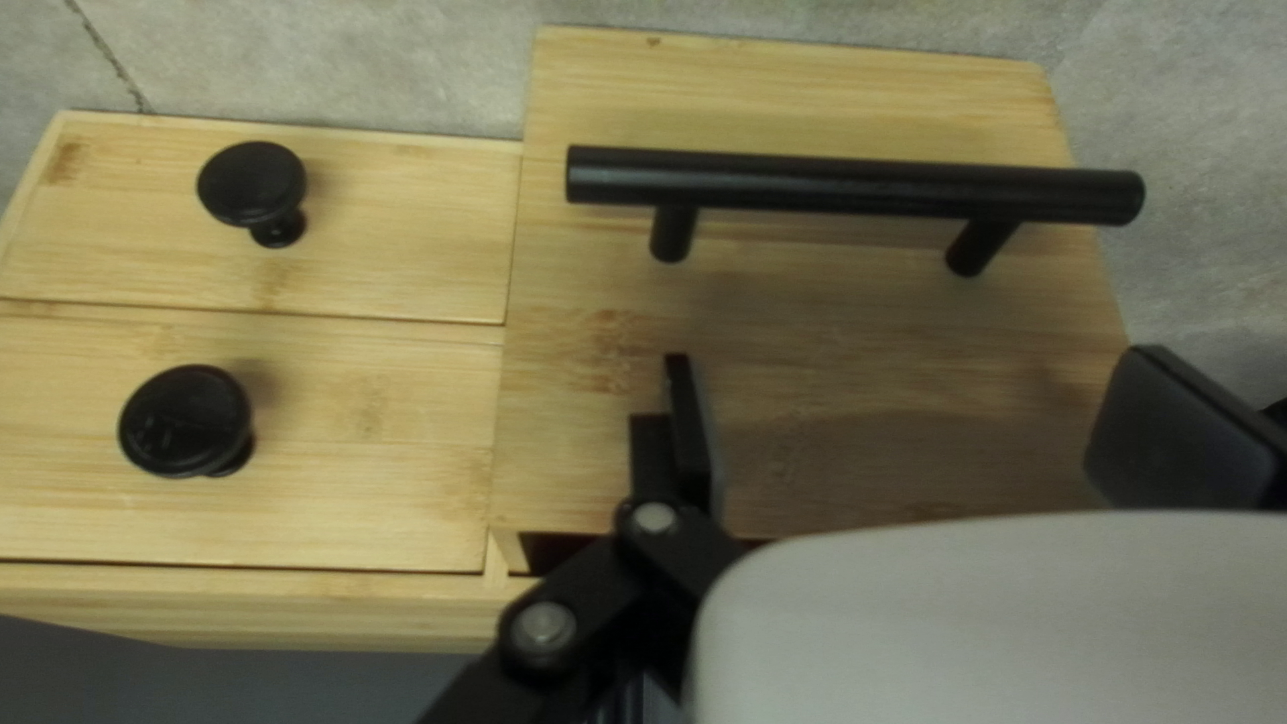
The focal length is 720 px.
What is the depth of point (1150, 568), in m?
0.08
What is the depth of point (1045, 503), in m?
0.16
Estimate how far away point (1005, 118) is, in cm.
20.8
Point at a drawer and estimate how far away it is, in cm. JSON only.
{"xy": [114, 240], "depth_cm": 22.4}
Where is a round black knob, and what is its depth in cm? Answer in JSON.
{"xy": [252, 184], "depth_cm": 21.3}
